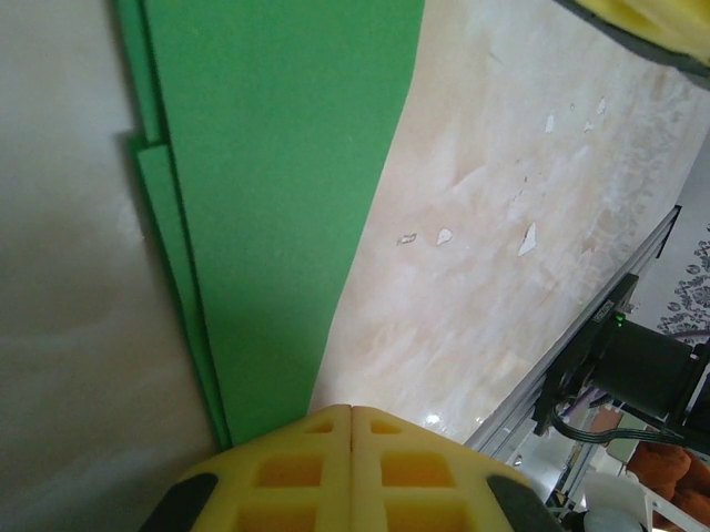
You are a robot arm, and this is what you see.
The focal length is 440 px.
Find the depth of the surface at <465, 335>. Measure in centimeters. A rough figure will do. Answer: The camera is 14 cm from the surface at <465, 335>.
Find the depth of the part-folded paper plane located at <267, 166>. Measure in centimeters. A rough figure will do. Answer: The camera is 6 cm from the part-folded paper plane located at <267, 166>.
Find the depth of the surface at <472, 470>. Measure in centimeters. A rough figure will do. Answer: The camera is 7 cm from the surface at <472, 470>.
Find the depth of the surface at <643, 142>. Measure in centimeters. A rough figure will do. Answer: The camera is 24 cm from the surface at <643, 142>.
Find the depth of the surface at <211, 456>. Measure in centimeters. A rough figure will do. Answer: The camera is 7 cm from the surface at <211, 456>.
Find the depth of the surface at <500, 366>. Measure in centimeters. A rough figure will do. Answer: The camera is 19 cm from the surface at <500, 366>.
